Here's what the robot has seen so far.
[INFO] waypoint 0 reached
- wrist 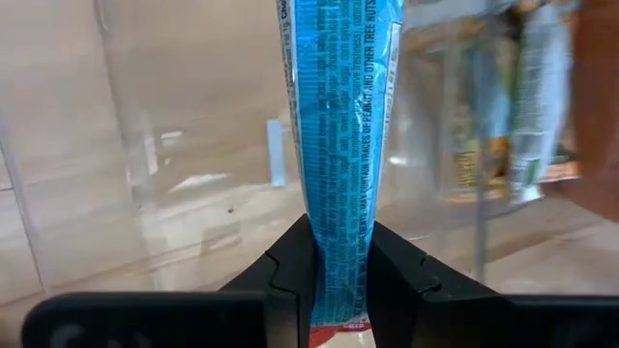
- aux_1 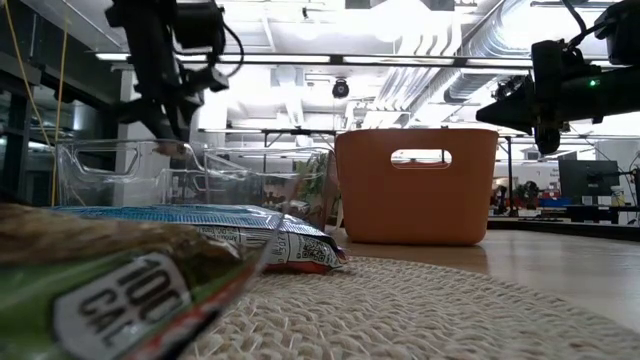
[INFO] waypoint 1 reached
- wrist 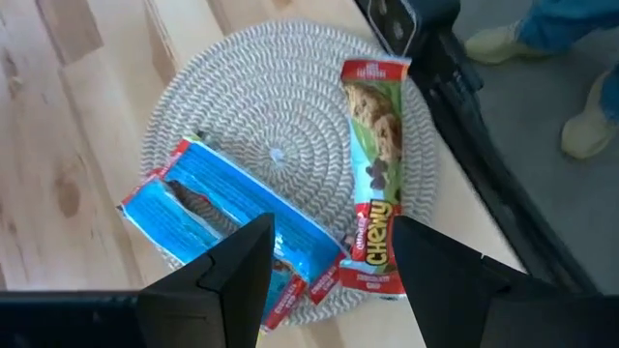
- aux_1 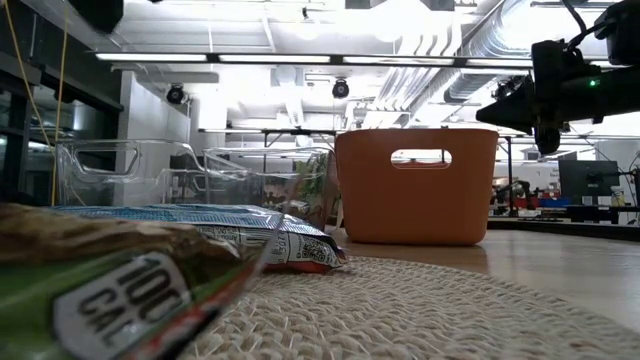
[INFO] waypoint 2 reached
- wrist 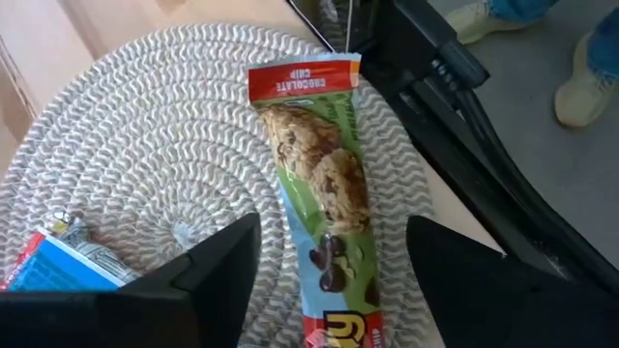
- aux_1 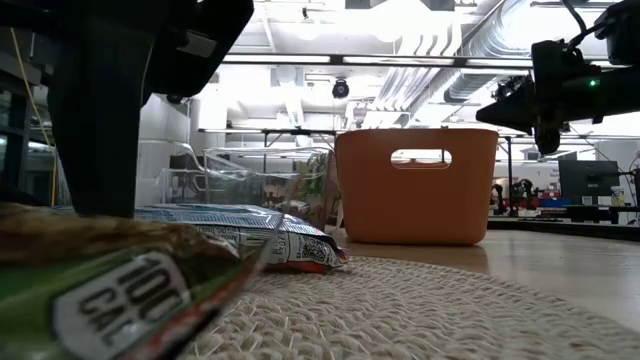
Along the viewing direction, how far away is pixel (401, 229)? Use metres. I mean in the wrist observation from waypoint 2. 0.122
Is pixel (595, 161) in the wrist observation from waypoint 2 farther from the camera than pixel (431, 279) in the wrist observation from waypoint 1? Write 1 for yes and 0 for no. 1
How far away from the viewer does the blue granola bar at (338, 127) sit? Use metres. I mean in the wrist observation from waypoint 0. 0.070
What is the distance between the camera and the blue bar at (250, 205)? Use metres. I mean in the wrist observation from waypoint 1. 0.185
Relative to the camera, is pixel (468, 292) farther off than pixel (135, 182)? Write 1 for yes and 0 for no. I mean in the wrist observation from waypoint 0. 0
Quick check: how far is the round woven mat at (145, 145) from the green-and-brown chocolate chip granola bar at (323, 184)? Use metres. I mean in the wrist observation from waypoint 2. 0.088
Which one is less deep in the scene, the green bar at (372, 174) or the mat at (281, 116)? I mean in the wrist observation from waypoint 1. green bar
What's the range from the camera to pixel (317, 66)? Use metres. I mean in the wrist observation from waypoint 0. 0.066
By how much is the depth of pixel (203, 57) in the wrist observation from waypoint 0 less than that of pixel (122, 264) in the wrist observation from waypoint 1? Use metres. 0.032
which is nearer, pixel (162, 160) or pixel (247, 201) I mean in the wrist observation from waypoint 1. pixel (247, 201)
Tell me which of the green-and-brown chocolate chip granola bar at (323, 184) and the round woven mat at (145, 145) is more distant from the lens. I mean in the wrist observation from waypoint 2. round woven mat
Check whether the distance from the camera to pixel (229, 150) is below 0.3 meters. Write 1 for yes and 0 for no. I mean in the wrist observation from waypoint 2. 1
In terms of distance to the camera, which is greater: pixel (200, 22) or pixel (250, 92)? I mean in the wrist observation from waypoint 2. pixel (200, 22)
